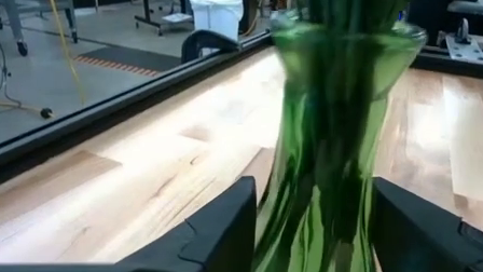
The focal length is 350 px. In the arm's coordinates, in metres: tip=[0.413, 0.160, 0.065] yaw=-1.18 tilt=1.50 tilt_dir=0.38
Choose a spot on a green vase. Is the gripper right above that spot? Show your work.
Green vase: at (337, 161)
Spot straight below the gripper: below the image
Offset right in the image ≈ 0.004 m
Offset up in the image ≈ -0.015 m (as if seen from straight overhead; perspective puts the point's pixel above the landing spot)
Image right, in the arm's axes = (cos(yaw), sin(yaw)) = (cos(-1.18), sin(-1.18)) = (0.381, -0.925)
Image up, in the arm's axes = (-sin(yaw), cos(yaw)) = (0.925, 0.381)
Move = offset right × image right + offset up × image up = 0.004 × (0.381, -0.925) + (-0.015) × (0.925, 0.381) = (-0.012, -0.009) m
Goal = tip + move = (0.413, 0.160) + (-0.012, -0.009) = (0.401, 0.151) m
Length of the move = √((-0.012)² + (-0.009)²) = 0.015 m
Lined up (within 0.02 m)? 0.015 < 0.02, so yes
